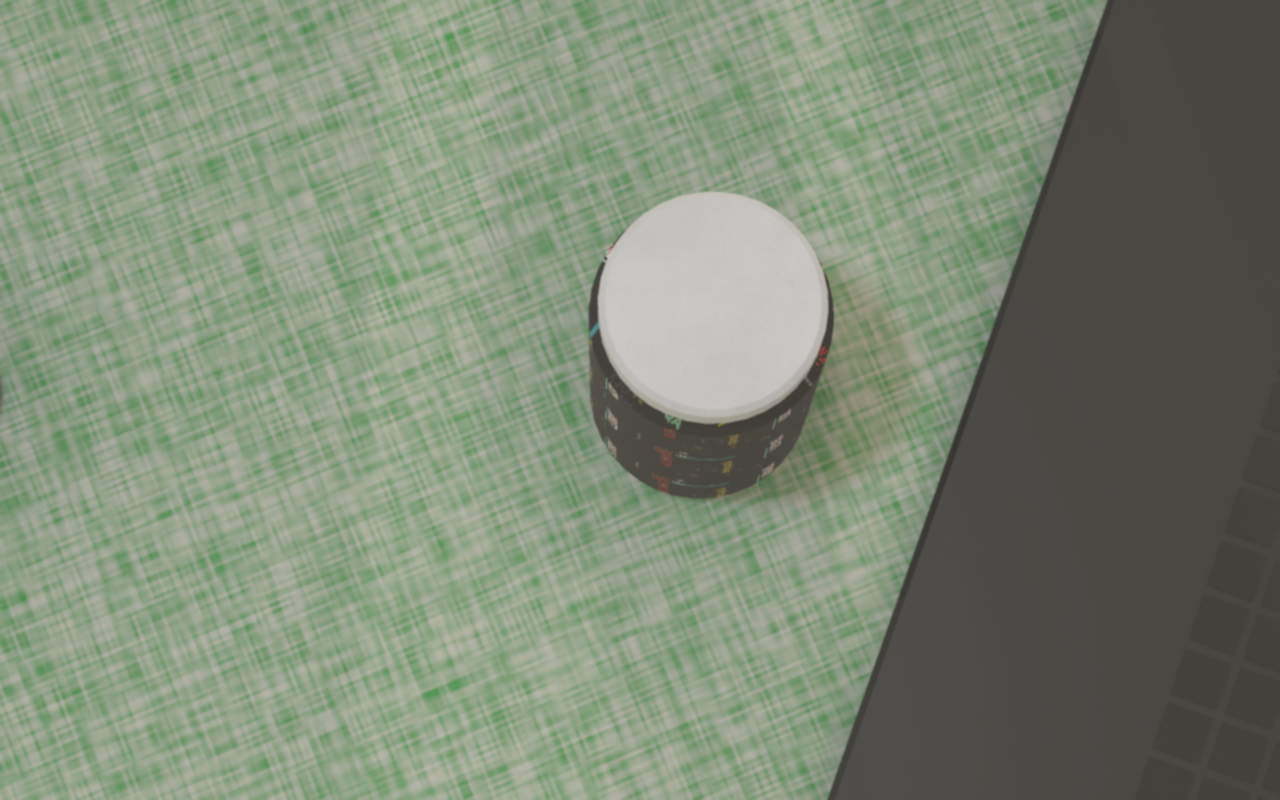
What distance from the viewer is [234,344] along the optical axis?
47.23 inches

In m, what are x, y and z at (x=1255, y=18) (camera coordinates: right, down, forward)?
(0.209, -0.130, 1.211)

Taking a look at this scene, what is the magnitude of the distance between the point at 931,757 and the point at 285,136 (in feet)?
0.992

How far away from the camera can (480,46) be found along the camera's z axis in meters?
1.218

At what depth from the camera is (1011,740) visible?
1.167 meters

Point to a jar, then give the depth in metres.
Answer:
(707, 343), 1.046 metres

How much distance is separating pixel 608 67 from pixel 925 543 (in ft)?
0.644

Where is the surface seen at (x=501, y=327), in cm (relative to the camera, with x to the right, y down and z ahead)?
(-4.7, -2.4, 120.2)

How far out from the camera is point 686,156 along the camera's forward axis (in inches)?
47.73

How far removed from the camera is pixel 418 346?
47.25 inches

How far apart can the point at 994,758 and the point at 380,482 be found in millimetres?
223

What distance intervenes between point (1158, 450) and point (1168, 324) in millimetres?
43

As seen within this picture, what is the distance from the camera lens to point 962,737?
1.167m

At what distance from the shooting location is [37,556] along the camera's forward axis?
1.186 m

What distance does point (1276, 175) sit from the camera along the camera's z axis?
1.201m
